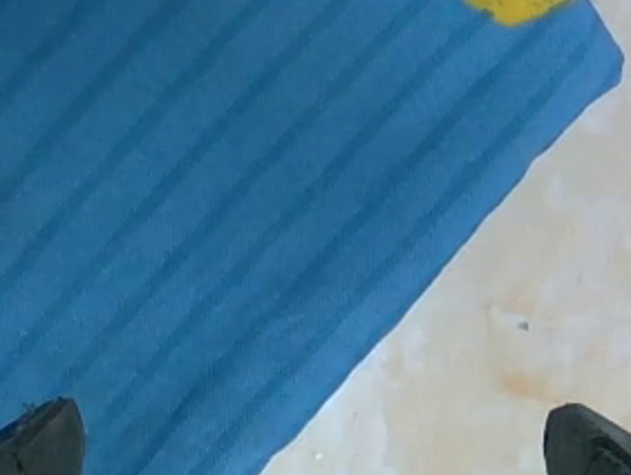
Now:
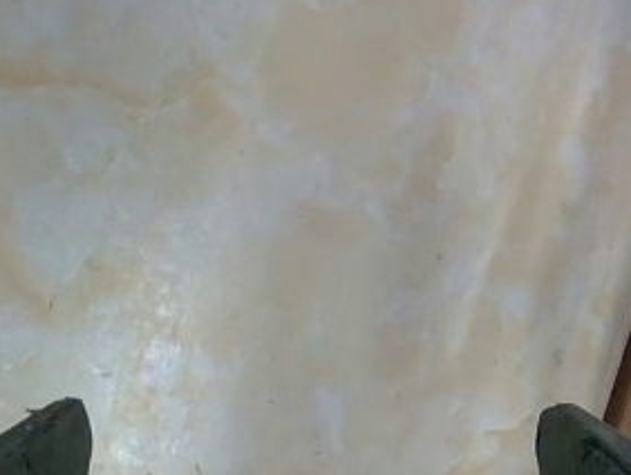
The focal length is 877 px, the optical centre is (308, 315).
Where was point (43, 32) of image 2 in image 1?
[557, 358]
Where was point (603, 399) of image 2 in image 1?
out of view
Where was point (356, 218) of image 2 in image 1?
out of view
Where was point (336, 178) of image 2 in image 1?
out of view
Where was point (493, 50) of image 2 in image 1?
out of view
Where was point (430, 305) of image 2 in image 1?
out of view
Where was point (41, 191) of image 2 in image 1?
out of view
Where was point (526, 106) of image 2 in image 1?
out of view
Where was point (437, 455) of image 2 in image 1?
out of view
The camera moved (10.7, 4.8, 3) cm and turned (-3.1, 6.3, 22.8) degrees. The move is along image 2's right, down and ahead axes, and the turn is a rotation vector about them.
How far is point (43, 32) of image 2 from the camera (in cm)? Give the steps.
Match in image 1: (557, 358)
Lens distortion: small
Without the rotation = (557, 358) rotated by (3.1, -6.3, -22.8) degrees = (446, 232)
Shift in x = 446 - 43 = 403 px
Pixels from centre = 446 - 308 = 138 px
Depth = (focal length * move right - pixels from centre * move ahead) / shift = (877 * 10.7 - 138 * 3) / 403 = (9383.9 - 414) / 403 = 8969.9 / 403 = 22.3 cm
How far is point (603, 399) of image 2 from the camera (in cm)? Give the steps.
Match in image 1: out of view, so can't triangulate
Estimated depth: about 37.9 cm
